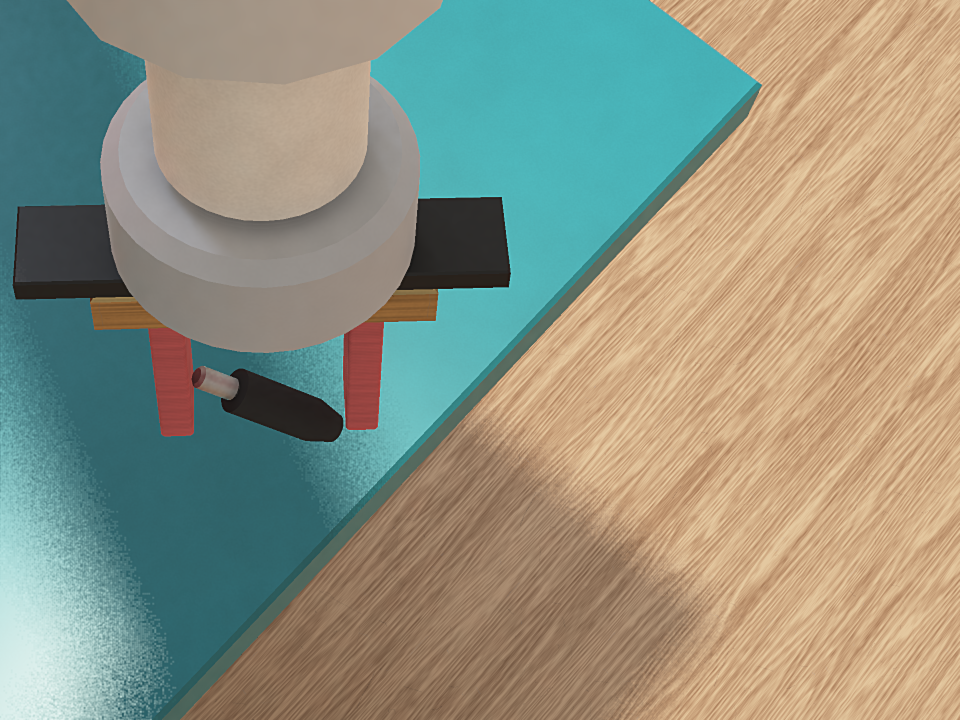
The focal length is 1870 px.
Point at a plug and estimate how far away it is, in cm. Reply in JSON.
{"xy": [271, 404], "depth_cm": 44.5}
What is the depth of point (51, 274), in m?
0.387
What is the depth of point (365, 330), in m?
0.413
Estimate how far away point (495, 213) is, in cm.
40.5
